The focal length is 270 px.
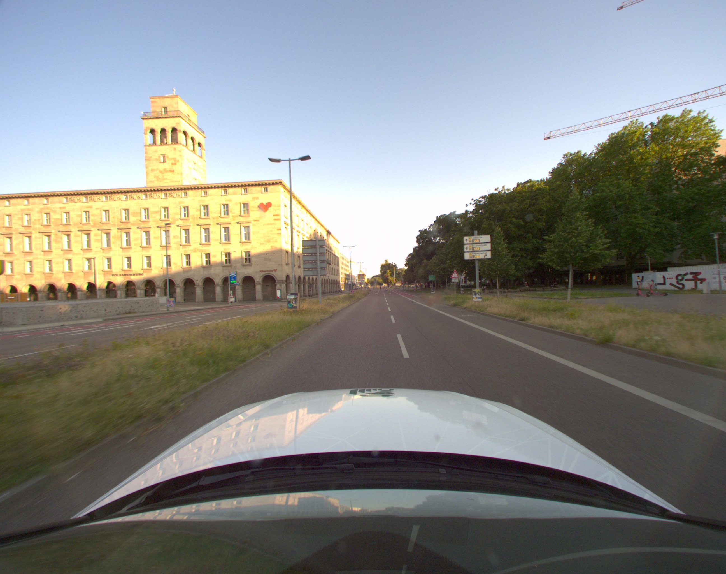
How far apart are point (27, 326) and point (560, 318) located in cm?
2933

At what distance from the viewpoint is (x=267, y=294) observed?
49755 mm

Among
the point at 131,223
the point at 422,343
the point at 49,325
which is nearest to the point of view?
the point at 422,343

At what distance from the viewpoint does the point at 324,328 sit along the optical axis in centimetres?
1047

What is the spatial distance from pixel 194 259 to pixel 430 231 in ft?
179

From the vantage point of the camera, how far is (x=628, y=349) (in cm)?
606

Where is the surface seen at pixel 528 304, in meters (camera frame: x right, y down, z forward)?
(8.47, 0.98, 14.39)

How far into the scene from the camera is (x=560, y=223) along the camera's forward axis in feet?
50.8

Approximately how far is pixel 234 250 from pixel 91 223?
85.8ft

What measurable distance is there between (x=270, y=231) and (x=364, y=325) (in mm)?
40083

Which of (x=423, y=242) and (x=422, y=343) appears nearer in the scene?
(x=422, y=343)

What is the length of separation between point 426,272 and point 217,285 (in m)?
41.2

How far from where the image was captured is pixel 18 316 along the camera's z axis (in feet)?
60.5

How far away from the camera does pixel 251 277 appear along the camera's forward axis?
49.8 metres

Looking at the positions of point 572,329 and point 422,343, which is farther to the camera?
point 572,329

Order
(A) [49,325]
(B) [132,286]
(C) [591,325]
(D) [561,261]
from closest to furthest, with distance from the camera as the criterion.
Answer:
(C) [591,325], (D) [561,261], (A) [49,325], (B) [132,286]

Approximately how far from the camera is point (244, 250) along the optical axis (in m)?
46.4

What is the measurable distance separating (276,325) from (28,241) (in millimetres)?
70375

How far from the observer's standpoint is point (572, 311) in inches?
466

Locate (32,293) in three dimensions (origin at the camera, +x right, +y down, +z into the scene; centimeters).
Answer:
(-6393, 161, 5173)

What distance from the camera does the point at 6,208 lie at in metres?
48.3

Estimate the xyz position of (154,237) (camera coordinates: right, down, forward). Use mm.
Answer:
(-36961, -8175, 47079)
